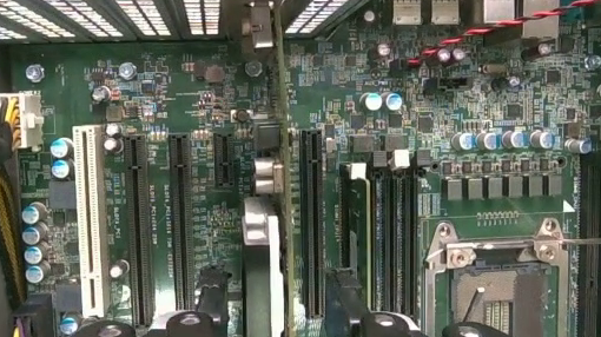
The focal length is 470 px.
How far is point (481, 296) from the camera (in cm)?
23.2
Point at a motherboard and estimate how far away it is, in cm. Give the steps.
Pixel: (428, 176)
Endpoints: (26, 227), (581, 184)
Size in the image = sqrt((581 - 26)^2 + (227 - 184)^2) = 557 px
Actual size ≈ 27.3 cm
Depth = focal length * actual size / size in the image = 470 * 27.3 / 557 = 23.0 cm
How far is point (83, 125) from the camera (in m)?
0.215
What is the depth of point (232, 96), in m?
0.219
